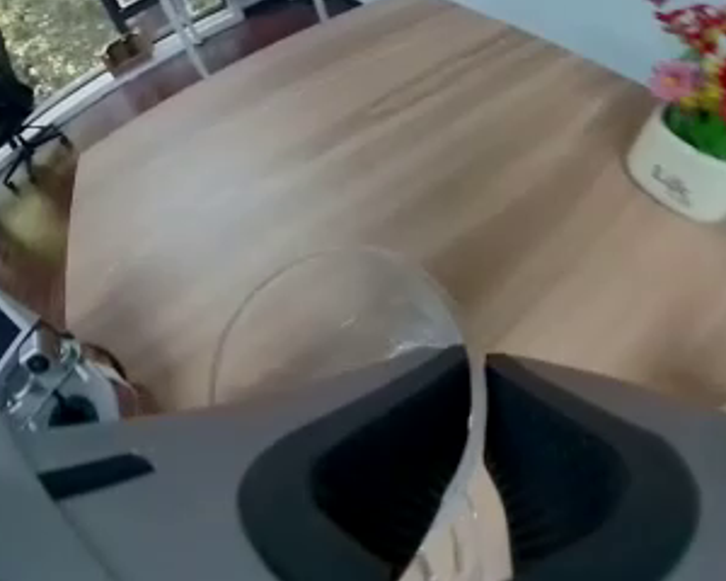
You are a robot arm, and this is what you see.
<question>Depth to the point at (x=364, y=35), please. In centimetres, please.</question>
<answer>57.3 cm.</answer>
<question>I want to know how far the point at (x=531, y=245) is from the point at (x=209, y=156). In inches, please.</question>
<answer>18.1 in.</answer>
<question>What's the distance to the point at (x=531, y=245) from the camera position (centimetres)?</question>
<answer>30.9 cm.</answer>
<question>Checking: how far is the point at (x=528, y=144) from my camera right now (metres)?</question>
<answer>0.356 m.</answer>
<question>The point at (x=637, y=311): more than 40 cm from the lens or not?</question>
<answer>No.</answer>
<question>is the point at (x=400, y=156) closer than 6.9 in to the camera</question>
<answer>No.</answer>
